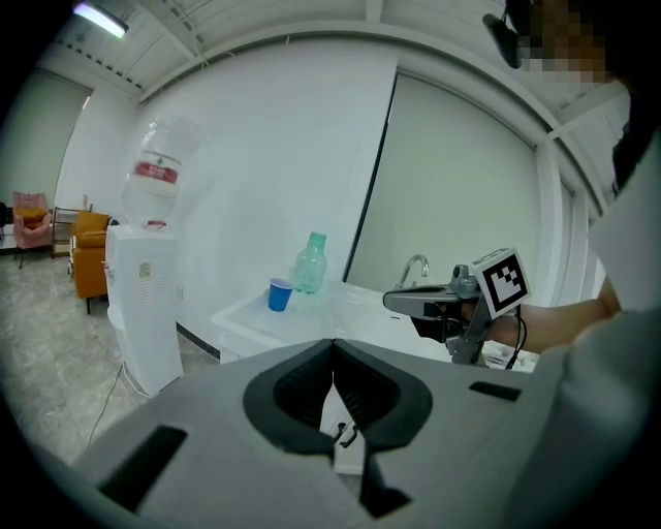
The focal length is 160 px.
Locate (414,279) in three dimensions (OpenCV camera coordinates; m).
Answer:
(0.478, 0.094, 0.831)

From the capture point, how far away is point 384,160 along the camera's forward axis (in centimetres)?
80.3

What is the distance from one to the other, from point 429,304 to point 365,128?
90.9 cm

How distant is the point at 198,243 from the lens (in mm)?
824

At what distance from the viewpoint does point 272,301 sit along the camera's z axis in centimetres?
41.1

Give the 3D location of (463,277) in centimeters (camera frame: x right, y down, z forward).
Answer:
(18.3, 2.0, 17.9)

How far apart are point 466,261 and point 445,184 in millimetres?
501

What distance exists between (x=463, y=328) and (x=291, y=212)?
0.766 metres

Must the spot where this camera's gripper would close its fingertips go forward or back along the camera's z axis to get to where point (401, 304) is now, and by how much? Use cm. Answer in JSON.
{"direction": "forward", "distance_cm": 6.9}

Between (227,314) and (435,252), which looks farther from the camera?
(435,252)

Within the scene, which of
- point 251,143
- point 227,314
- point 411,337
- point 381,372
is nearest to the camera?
point 381,372

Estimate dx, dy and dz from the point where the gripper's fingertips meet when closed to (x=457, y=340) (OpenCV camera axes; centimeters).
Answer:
(15.5, 4.7, 4.8)

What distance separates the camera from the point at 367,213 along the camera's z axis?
2.733 feet

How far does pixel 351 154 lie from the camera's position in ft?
2.238

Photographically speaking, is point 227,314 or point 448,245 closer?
point 227,314

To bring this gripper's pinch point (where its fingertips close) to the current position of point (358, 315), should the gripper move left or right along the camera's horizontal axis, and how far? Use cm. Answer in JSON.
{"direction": "right", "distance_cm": 8.4}

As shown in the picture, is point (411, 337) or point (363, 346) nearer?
point (363, 346)

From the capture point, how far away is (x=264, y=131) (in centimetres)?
72.2

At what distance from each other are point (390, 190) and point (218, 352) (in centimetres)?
156.2

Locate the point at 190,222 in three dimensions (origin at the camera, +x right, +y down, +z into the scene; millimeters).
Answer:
(-947, -274, 822)

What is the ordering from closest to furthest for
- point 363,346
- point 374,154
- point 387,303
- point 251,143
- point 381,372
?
point 381,372
point 363,346
point 387,303
point 374,154
point 251,143

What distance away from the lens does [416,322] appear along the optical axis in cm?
18.5

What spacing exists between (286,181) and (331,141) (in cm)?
31.5

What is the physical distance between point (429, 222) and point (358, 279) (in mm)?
530

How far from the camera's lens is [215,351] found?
0.883 metres

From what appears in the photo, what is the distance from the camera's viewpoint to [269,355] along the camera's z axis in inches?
2.88

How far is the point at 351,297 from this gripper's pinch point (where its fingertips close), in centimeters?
59.1
